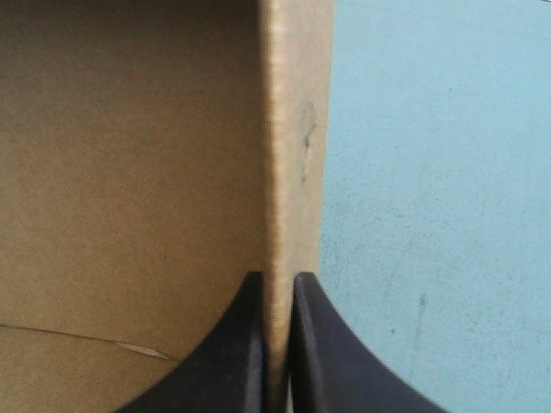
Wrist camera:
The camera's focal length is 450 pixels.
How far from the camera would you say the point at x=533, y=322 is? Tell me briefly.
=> Around 394 millimetres.
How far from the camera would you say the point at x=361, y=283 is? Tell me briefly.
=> Around 398 millimetres.
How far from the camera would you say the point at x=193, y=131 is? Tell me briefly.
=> Around 172 millimetres.
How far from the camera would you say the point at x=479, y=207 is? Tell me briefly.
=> Around 423 millimetres.
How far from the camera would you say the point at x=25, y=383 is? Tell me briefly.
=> Around 199 millimetres.
